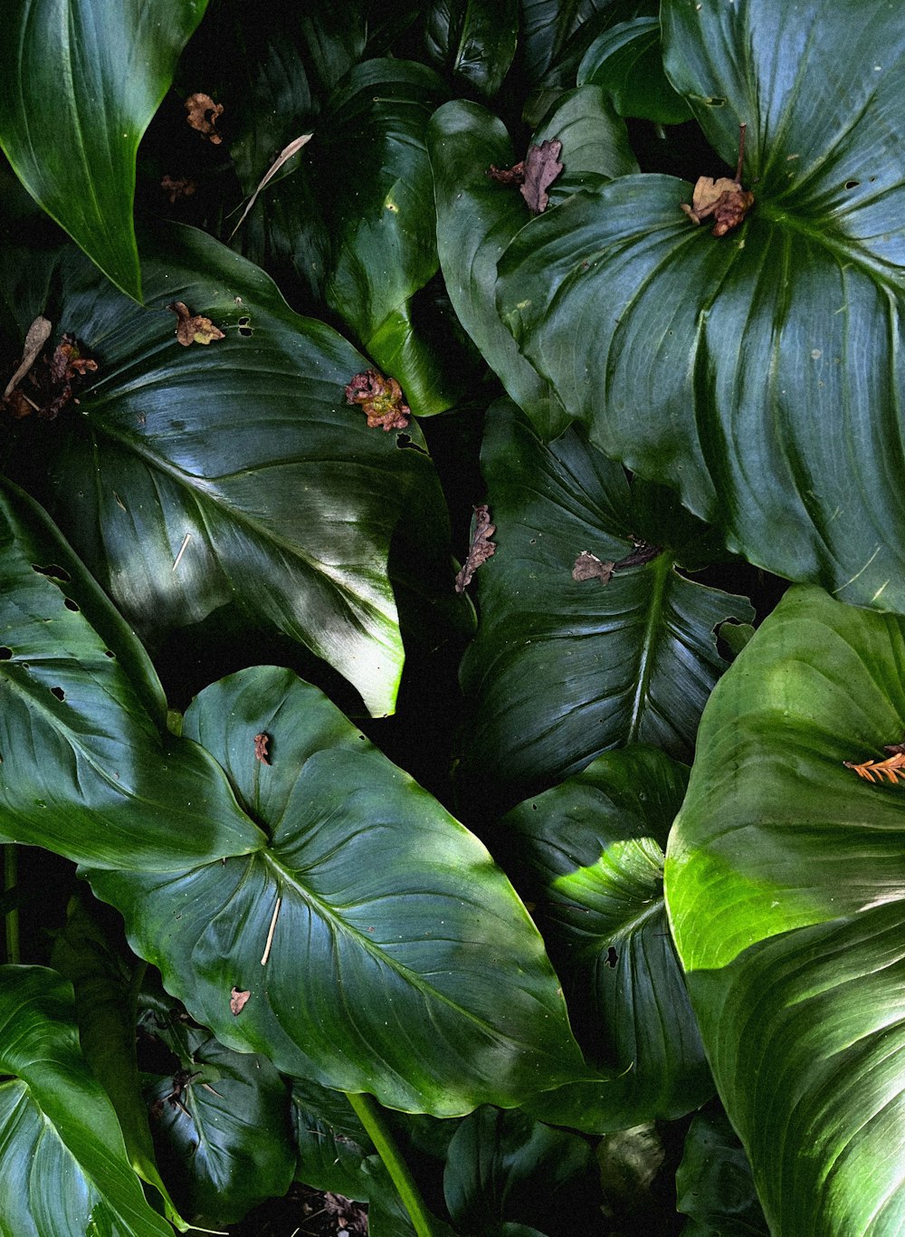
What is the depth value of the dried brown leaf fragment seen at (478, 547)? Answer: 84.8 centimetres
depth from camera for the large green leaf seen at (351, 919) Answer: 74.0 centimetres
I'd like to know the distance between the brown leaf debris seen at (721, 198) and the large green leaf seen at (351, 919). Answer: 45.0 centimetres
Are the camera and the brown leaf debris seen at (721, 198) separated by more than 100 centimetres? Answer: no
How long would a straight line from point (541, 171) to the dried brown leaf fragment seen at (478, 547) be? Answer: 24.4 centimetres
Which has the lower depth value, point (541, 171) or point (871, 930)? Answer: point (871, 930)
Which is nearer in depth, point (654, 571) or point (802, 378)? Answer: point (802, 378)
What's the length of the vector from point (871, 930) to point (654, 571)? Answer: 28.9 centimetres
